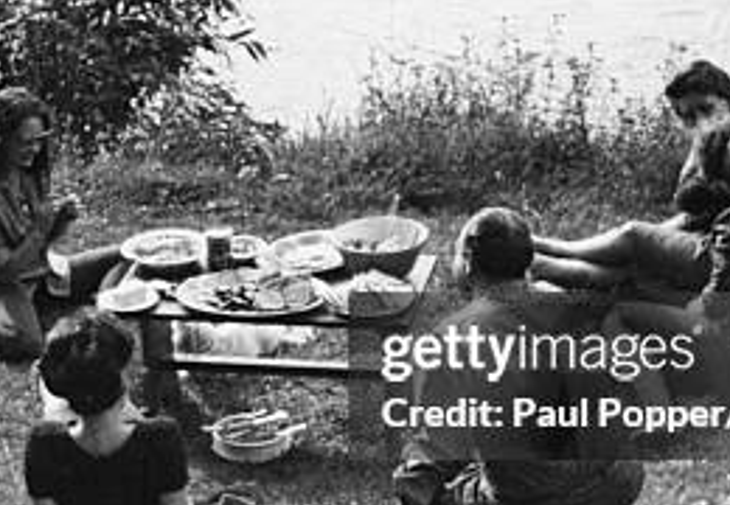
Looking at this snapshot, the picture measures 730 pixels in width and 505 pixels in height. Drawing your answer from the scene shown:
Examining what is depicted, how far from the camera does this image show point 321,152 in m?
22.7

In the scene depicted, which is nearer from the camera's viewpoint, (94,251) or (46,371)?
(46,371)

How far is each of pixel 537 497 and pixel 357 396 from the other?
295 centimetres

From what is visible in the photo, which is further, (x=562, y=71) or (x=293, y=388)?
(x=562, y=71)

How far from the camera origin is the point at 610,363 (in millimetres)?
15127

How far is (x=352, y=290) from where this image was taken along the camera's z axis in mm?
16389

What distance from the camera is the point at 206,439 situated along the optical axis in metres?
16.5

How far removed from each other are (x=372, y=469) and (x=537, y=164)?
6447 millimetres

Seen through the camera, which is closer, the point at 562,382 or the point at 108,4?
the point at 562,382

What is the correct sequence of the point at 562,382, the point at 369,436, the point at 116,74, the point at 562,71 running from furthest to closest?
the point at 562,71 > the point at 116,74 > the point at 369,436 > the point at 562,382

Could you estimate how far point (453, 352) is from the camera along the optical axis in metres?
14.2

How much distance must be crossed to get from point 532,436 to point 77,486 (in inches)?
56.4

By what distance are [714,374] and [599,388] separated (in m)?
2.49

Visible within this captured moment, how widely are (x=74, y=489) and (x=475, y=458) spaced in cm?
128

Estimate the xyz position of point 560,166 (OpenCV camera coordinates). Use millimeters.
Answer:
(949, -417, 22313)

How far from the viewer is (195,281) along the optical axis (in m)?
16.7

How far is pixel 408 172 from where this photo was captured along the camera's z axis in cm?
2213

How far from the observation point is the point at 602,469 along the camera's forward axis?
14.2 m

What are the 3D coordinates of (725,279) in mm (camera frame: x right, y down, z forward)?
(1304, 96, 16611)

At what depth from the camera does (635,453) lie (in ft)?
47.8

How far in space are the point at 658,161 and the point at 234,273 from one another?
535 centimetres

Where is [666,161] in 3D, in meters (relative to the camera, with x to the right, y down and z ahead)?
(1.43, -0.43, 21.78)

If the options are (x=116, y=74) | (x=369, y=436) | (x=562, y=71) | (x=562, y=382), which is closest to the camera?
(x=562, y=382)
